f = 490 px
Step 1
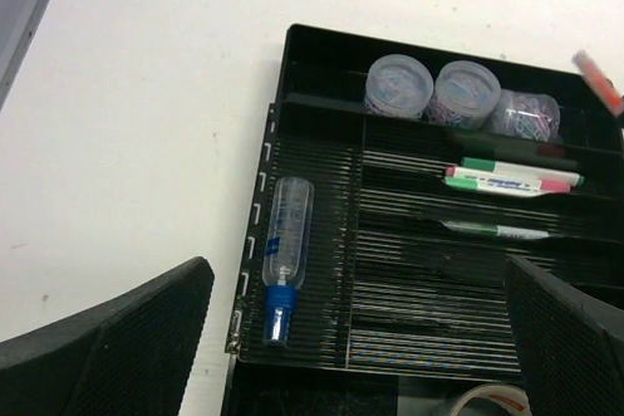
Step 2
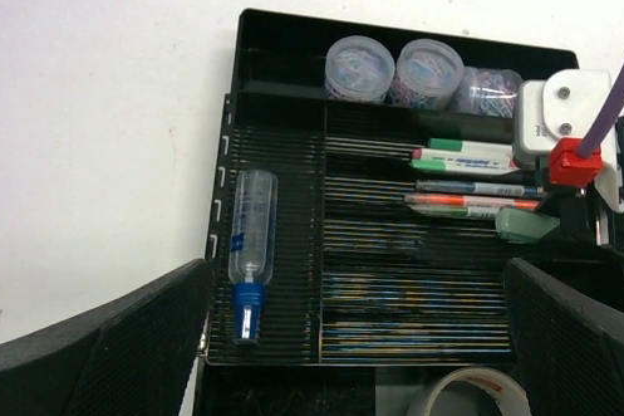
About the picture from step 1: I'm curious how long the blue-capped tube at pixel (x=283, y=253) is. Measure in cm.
13.1 cm.
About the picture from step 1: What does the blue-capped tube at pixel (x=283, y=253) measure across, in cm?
3.2 cm.
